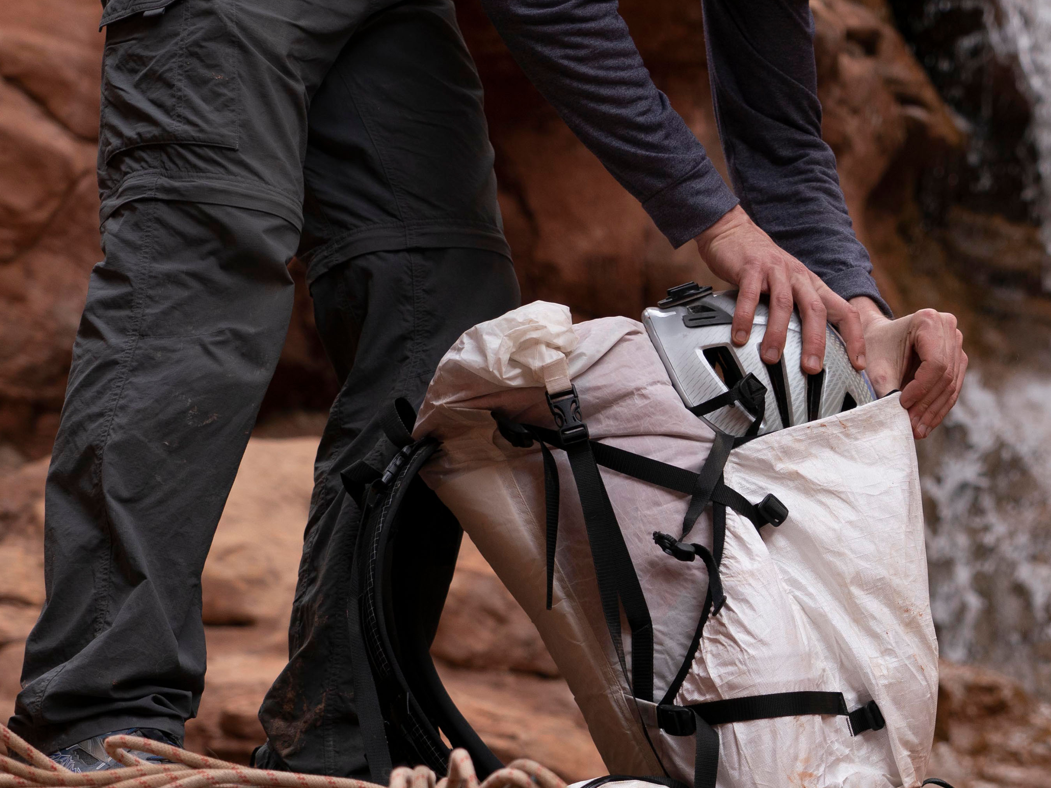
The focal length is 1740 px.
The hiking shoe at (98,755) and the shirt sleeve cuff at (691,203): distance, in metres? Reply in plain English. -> Straight-line distance, the hiking shoe at (98,755) to the shirt sleeve cuff at (691,203): 0.79 m.
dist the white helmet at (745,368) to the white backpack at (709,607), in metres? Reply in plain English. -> From the white helmet at (745,368) to the white backpack at (709,607) it is 0.25 m.
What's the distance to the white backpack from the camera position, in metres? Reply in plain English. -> The camera depth at the white backpack is 1.56 m.
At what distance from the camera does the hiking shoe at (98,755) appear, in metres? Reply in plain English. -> From the lens, the hiking shoe at (98,755) is about 1.54 m away.
